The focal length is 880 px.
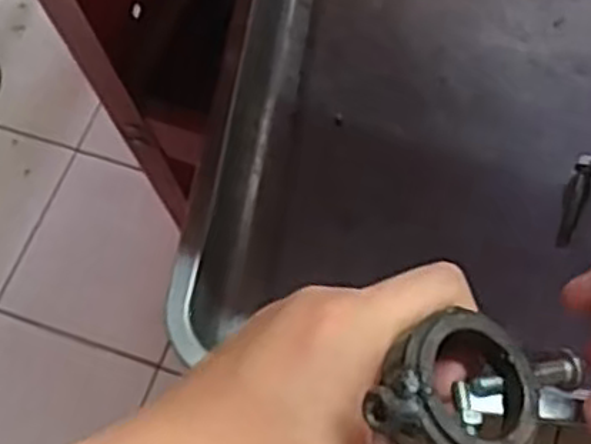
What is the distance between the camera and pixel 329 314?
283 mm

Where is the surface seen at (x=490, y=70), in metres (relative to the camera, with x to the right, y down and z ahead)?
(0.124, -0.096, 0.553)

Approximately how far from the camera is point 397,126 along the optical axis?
543 mm

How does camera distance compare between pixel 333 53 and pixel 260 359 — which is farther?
pixel 333 53

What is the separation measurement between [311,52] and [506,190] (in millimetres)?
154

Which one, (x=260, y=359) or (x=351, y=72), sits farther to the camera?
(x=351, y=72)

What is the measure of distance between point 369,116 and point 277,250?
111mm

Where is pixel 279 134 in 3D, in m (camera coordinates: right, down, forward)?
(-0.010, -0.053, 0.536)

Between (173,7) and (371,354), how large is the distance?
0.374 meters

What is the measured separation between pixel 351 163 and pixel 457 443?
29.1cm

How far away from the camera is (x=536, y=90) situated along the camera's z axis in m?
0.544

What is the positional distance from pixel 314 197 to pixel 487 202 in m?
0.101

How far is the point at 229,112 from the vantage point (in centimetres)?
50.1

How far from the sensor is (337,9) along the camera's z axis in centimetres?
57.7

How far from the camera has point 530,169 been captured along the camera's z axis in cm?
52.0

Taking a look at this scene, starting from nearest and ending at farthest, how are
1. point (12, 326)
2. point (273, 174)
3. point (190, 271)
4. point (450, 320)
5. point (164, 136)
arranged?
point (450, 320)
point (190, 271)
point (273, 174)
point (164, 136)
point (12, 326)

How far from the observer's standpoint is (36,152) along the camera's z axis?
1.020 metres

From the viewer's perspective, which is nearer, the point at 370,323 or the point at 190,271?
the point at 370,323

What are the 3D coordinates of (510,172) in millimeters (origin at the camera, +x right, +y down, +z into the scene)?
(128, -30, 520)

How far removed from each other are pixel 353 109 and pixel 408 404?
0.316 metres

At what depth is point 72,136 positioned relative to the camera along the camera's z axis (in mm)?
1018

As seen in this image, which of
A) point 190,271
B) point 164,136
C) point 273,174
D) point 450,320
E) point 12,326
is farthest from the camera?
point 12,326

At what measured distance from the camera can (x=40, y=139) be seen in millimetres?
1027
